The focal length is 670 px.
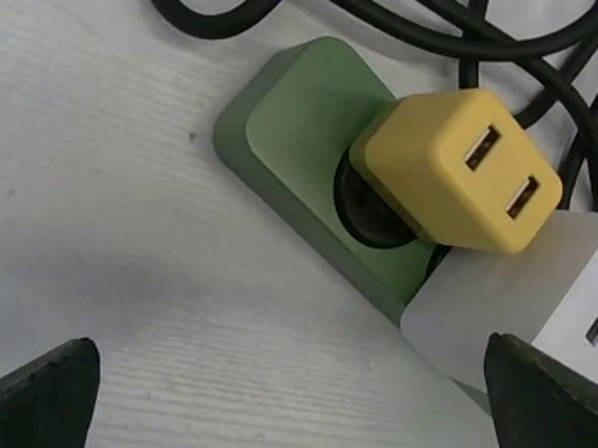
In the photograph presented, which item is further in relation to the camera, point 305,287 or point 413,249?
point 305,287

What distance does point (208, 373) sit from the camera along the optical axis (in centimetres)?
22.1

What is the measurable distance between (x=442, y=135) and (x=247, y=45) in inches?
3.25

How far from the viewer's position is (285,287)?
0.23 metres

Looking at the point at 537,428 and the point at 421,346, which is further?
the point at 421,346

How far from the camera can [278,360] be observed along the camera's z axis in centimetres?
22.9

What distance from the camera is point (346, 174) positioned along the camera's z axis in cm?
18.8

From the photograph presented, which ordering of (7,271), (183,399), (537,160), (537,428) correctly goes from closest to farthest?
(537,428)
(537,160)
(7,271)
(183,399)

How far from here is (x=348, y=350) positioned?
23.8cm

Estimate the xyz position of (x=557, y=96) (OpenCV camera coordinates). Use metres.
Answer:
(0.094, -0.046, 0.236)

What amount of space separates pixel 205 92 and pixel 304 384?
0.344 feet

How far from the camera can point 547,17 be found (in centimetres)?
25.3

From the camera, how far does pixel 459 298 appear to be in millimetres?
187

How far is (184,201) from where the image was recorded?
0.21m

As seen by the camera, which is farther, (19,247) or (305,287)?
(305,287)

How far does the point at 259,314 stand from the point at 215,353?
0.02 meters

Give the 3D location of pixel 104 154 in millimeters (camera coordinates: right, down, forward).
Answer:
(-58, -21, 202)

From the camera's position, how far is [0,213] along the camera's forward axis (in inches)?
7.63

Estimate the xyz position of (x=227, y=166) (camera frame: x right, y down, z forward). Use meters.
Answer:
(-0.022, -0.018, 0.212)

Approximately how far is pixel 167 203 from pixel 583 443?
147 millimetres

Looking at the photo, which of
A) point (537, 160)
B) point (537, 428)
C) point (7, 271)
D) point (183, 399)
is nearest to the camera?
point (537, 428)

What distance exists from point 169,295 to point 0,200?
5.7cm

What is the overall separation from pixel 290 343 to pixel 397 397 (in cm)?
5.0
